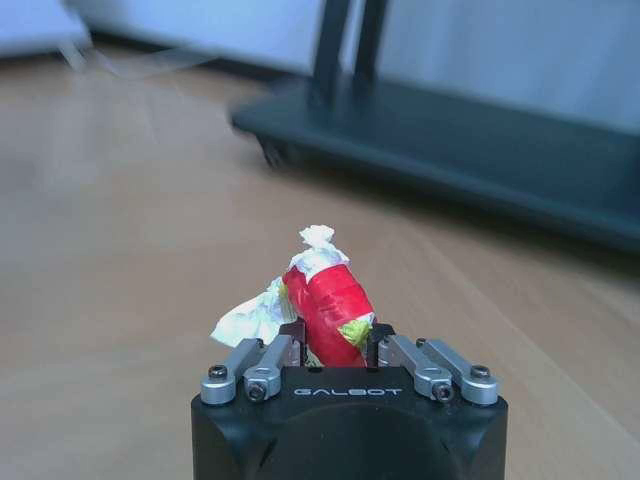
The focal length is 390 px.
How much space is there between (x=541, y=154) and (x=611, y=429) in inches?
14.63

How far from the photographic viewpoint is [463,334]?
1.194 ft

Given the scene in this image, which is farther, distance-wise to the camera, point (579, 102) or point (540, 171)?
point (579, 102)

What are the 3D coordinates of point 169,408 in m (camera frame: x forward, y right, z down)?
(0.267, -0.100, 0.113)

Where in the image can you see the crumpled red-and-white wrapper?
(318, 310)

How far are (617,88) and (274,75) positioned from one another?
697 mm

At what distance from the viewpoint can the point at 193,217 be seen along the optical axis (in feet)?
1.52

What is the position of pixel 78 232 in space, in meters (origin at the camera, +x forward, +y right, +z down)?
(0.411, -0.250, -0.012)

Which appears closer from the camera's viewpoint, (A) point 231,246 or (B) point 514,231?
(A) point 231,246

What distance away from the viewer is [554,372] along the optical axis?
0.34 m

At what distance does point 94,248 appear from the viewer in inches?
15.46

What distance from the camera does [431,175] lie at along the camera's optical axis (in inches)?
17.57

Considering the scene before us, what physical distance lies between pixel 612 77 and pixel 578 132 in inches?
5.83

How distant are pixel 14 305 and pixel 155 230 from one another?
0.15m

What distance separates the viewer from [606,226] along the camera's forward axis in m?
0.40

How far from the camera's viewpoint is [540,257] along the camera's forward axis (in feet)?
1.61

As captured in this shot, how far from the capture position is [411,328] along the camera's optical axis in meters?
0.36

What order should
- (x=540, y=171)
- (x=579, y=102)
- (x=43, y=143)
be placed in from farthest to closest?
1. (x=579, y=102)
2. (x=43, y=143)
3. (x=540, y=171)
